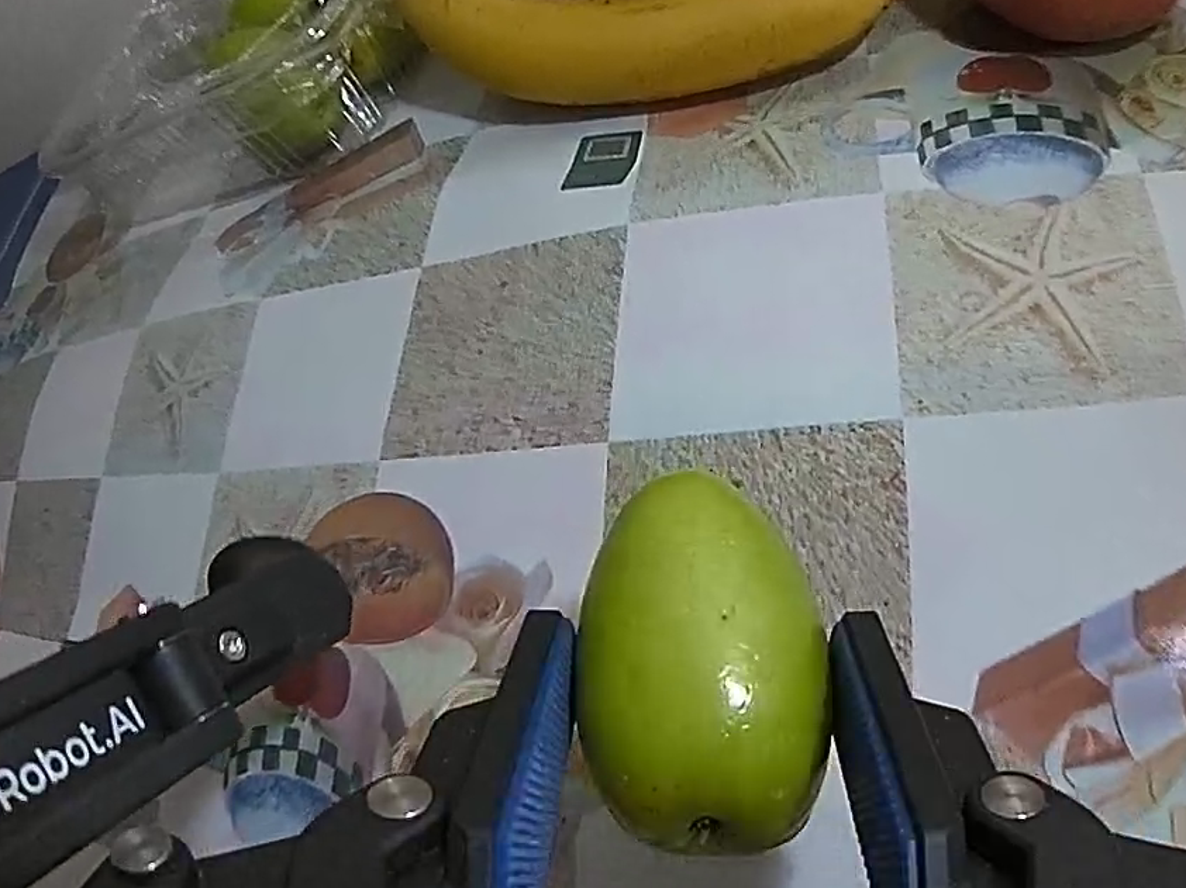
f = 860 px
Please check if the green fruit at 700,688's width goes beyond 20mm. yes
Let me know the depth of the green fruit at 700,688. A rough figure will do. The camera is 10cm from the green fruit at 700,688.
